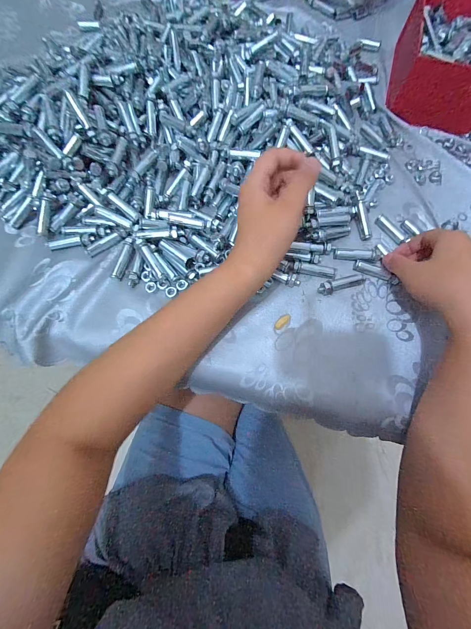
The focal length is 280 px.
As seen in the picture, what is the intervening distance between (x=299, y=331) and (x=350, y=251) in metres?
0.113

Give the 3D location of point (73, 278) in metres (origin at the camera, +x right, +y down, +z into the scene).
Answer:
(-0.186, -0.041, 0.319)

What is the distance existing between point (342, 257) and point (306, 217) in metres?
0.063

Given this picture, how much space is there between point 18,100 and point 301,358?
43.4 centimetres

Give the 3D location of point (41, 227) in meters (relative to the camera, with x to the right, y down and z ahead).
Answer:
(-0.226, -0.101, 0.323)

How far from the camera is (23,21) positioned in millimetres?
468

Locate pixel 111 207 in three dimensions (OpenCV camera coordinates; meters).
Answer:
(-0.144, -0.124, 0.322)

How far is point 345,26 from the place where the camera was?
467 millimetres

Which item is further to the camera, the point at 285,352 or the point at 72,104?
the point at 72,104

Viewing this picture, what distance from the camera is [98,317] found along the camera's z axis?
0.302 m

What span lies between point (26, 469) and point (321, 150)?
1.443 ft

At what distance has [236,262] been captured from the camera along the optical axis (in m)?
0.243

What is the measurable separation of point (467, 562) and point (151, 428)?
34.1cm

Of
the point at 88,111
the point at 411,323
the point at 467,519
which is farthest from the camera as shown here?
the point at 88,111

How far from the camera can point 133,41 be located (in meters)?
0.398

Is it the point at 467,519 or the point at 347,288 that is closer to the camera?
the point at 467,519

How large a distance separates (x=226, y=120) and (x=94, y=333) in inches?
12.06

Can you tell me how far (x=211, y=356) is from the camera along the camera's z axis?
0.293 meters

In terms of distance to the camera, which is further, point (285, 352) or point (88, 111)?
point (88, 111)

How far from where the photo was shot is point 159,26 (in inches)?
16.09

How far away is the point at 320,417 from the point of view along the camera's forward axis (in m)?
0.279

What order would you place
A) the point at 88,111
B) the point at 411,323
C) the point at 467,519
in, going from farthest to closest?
the point at 88,111 > the point at 411,323 > the point at 467,519

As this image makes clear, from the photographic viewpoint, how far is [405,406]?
27.9 centimetres
